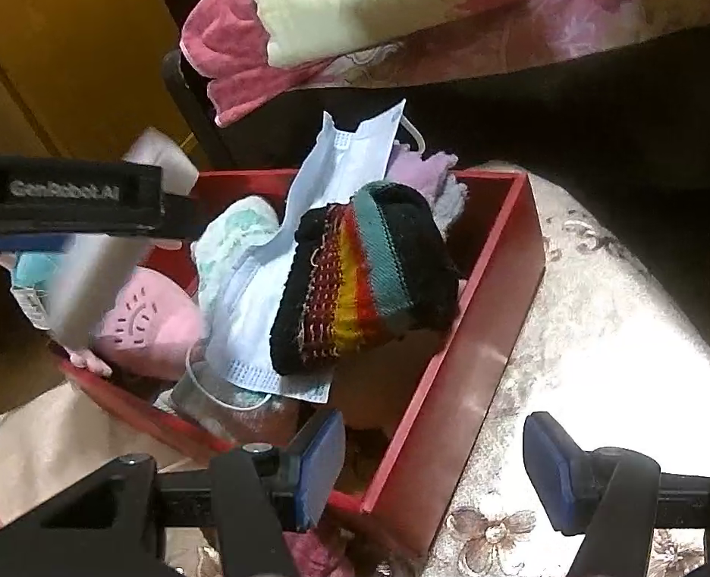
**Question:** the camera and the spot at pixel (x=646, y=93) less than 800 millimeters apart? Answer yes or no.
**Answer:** Yes

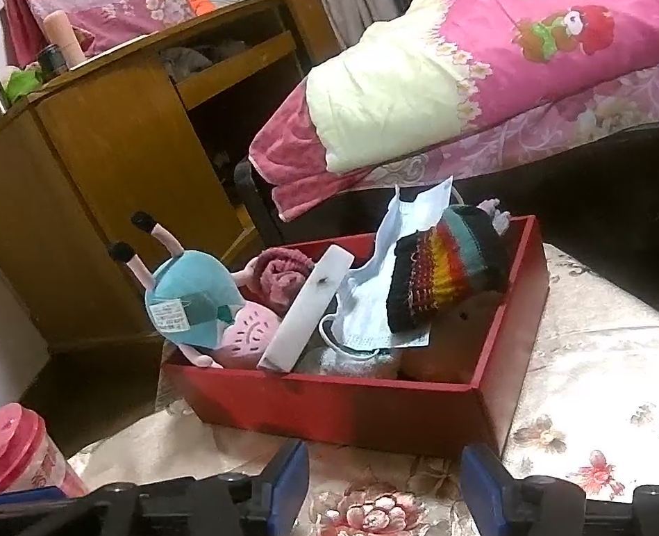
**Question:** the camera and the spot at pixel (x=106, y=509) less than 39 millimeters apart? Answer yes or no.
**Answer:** No

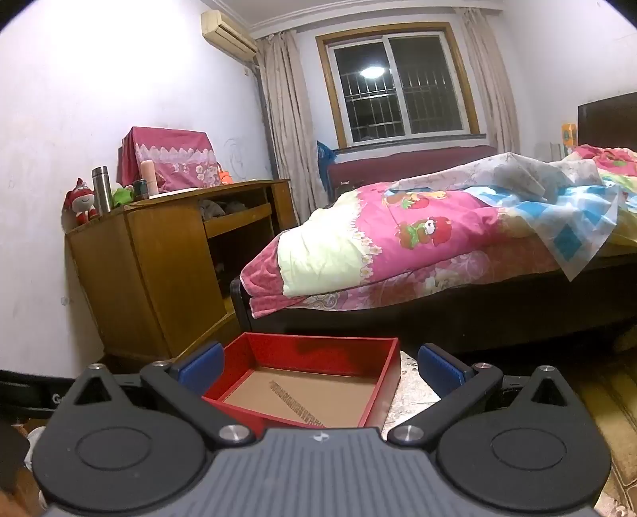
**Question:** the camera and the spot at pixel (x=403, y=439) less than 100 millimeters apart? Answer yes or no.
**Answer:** Yes

